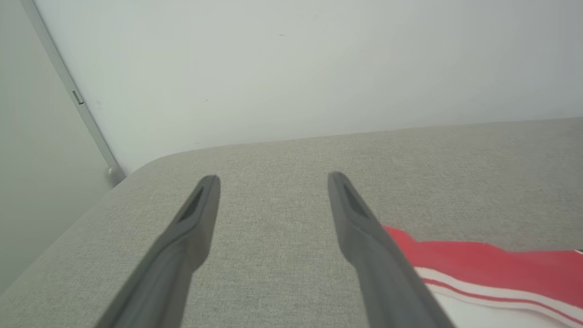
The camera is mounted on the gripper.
Where along the depth axis is the point at (162, 106), counting from the camera? Answer in a sentence.
Answer: The point at (162, 106) sits 27.7 inches from the camera.
Check which of the point at (108, 207) and the point at (423, 258) is farther from the camera. Answer in a sentence.
Answer: Of the pair the point at (108, 207) and the point at (423, 258), the one farther out is the point at (108, 207).
Could you check which is nearer to the camera, the point at (151, 260) or the point at (320, 232)? Answer in a sentence.
Answer: When the point at (151, 260) and the point at (320, 232) are compared by distance to the camera, the closer is the point at (151, 260).
Measure the point at (151, 260) to the point at (108, 207), straight line. Answer in a sentence.
Answer: A straight line from the point at (151, 260) to the point at (108, 207) would be 16.2 inches long.
Estimate depth: the point at (393, 258). Answer in a sentence.
Answer: The point at (393, 258) appears at a camera distance of 2.7 inches.
